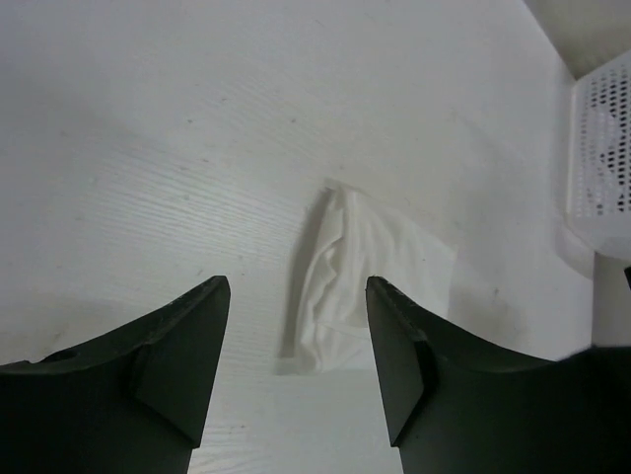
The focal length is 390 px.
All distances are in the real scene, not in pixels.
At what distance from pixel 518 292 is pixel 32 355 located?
20.25 inches

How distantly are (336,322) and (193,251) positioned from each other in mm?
124

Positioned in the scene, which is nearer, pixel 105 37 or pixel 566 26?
pixel 105 37

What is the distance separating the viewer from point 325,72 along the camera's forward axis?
0.975ft

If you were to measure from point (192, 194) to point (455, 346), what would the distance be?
0.18 meters

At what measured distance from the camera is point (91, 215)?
193 millimetres

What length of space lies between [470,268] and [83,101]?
0.39m

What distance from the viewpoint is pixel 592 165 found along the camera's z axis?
610mm

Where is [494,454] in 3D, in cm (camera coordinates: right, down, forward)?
(2.7, 3.1, 5.5)

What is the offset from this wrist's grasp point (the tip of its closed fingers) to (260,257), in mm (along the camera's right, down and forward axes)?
(-27, -7, 105)

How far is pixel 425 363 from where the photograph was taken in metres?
0.07

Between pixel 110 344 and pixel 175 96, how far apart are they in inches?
7.04

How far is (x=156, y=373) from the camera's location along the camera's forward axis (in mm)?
82

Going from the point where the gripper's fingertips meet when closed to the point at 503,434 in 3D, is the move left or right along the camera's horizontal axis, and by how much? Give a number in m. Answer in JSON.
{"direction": "right", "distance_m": 0.032}

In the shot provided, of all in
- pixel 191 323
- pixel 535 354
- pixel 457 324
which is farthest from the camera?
pixel 535 354

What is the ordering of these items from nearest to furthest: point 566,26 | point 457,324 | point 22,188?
point 22,188 → point 457,324 → point 566,26

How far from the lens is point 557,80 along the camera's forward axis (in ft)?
2.03

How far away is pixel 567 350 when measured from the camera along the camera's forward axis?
1.992ft

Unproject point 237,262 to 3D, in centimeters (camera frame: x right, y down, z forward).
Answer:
(-4.5, 1.2, 24.4)

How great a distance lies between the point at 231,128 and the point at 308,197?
0.239ft

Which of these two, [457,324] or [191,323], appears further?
[457,324]

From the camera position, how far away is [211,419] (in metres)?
0.23

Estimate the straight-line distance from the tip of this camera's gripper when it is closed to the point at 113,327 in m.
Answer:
0.11

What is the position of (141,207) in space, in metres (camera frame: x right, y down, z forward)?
(-0.091, -0.019, 0.209)

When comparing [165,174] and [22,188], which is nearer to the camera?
[22,188]

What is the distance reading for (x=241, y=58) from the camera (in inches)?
9.84

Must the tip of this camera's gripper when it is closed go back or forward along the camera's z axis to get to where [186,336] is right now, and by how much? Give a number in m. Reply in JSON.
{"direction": "back", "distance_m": 0.047}
